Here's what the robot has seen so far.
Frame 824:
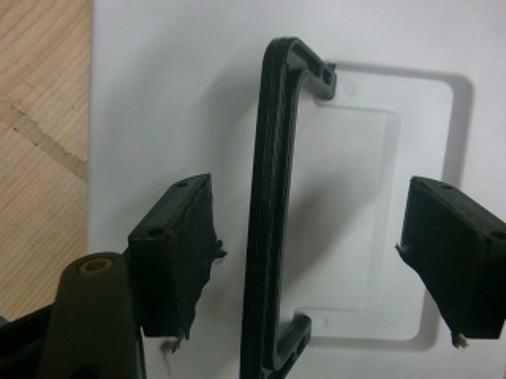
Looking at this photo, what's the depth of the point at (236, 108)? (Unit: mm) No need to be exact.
It's roughly 136mm from the lens.
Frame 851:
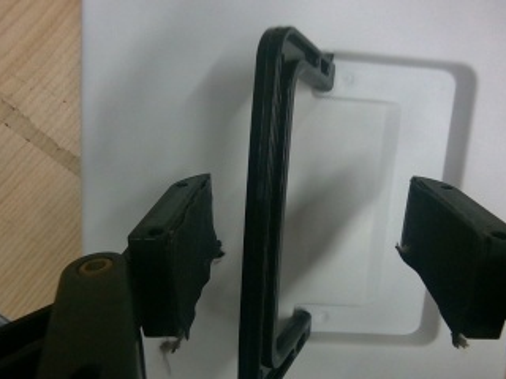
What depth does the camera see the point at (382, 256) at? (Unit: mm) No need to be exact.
143mm.
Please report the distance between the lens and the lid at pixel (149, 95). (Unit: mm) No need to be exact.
Looks like 145mm.
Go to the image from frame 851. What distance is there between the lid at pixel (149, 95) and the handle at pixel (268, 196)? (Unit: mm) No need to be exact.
Estimated: 90mm.
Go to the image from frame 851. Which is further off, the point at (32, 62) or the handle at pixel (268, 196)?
I'd go with the point at (32, 62).
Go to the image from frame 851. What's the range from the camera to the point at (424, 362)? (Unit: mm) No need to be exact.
Its depth is about 151mm.
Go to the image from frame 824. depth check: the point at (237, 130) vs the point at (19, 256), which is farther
I think the point at (19, 256).
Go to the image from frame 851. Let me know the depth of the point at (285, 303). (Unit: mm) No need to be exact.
About 151mm from the camera.
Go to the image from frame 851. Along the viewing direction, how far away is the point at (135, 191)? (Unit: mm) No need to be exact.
The camera is 142mm from the point at (135, 191).
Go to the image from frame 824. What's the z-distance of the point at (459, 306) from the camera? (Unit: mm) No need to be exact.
Approximately 74mm.
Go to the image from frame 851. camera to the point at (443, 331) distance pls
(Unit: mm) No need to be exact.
Its depth is about 146mm.
